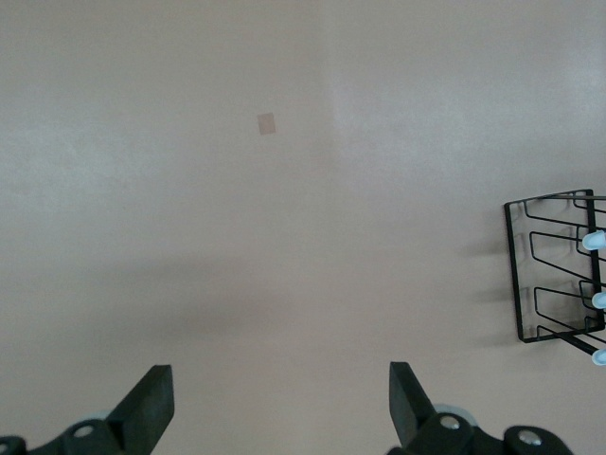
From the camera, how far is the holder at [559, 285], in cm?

around 57.7cm

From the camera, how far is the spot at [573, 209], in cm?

around 56.4cm

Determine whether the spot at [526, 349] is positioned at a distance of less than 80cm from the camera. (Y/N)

Y

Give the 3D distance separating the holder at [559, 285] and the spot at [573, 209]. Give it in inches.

around 4.8in

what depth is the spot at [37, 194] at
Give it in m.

around 0.556m

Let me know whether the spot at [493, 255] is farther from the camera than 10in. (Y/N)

Y

